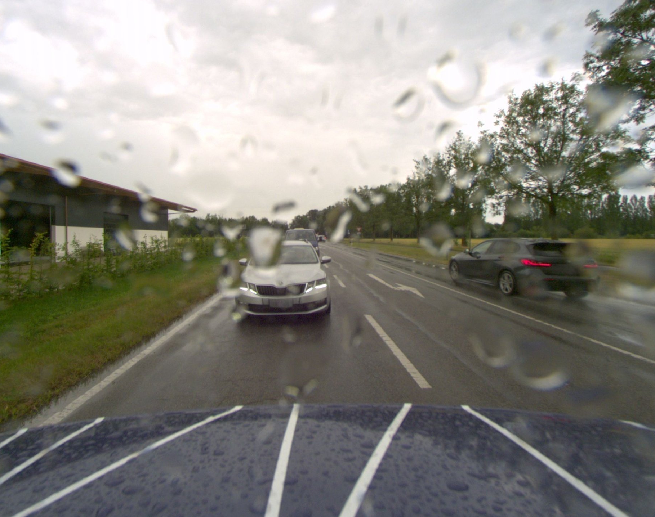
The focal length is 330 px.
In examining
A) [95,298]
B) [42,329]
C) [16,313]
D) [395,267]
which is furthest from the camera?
[395,267]

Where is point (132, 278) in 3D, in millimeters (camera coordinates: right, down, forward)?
(-8337, 864, 13244)

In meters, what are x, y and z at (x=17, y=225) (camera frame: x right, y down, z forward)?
(-50.47, -5.34, 48.38)

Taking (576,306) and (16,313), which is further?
(16,313)

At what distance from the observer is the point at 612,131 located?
2396 cm

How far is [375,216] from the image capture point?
6494cm

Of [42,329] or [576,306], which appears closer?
[576,306]

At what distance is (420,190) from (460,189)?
1229cm

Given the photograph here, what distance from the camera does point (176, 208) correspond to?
57380 millimetres

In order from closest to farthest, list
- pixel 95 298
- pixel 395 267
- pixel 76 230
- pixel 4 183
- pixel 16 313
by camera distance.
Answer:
pixel 16 313 < pixel 95 298 < pixel 395 267 < pixel 4 183 < pixel 76 230

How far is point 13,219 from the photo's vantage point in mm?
47637

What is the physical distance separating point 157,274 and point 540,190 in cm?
2434

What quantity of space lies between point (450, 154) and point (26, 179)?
1574 inches

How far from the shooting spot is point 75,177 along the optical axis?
82.7 ft

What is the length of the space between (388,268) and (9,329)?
44.2 feet

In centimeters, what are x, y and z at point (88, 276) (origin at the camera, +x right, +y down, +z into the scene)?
(-813, 62, 1041)

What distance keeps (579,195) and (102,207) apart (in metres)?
46.0

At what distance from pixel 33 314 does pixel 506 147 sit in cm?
2737

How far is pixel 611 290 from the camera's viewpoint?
6434 millimetres

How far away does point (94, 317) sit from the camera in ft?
24.2

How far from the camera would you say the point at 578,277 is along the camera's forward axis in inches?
257

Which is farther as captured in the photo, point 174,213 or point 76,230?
point 174,213

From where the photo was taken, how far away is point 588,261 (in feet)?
21.5
